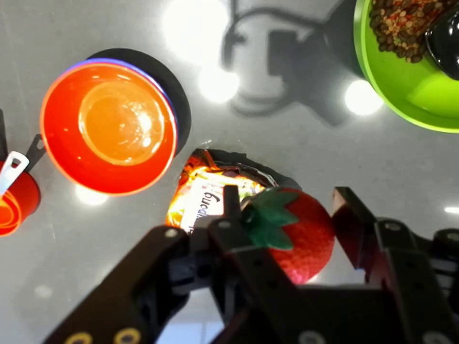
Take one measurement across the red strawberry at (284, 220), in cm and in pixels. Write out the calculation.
Actual size ≈ 4.4 cm
Edge pixels: (258, 194), (326, 262)
Size in the image = √((326 - 258)² + (262 - 194)²) = 96 px
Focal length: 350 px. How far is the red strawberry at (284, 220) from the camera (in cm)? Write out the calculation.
Depth = focal length × actual size / size in the image = 350 × 4.4 / 96 = 16.0 cm
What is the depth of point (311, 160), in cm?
41.4
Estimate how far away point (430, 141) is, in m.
0.393
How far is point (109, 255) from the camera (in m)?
0.506
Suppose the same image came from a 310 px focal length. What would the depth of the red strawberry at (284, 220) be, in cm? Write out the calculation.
Depth = focal length × actual size / size in the image = 310 × 4.4 / 96 = 14.2 cm
